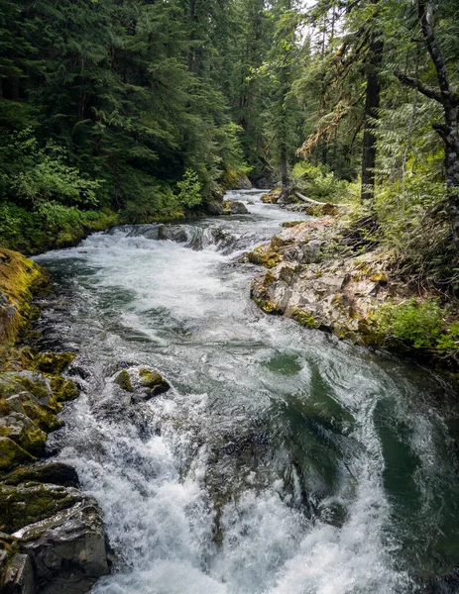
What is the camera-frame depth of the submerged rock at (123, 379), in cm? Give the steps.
Edge pixels: (126, 370), (126, 391)
True span across the line of sight ≈ 31.3 cm
Apparent span = 391 - 370 = 21 px
Focal length ≈ 340 px
Depth = focal length · true span / apparent span = 340 · 31.3 / 21 = 506.8 cm
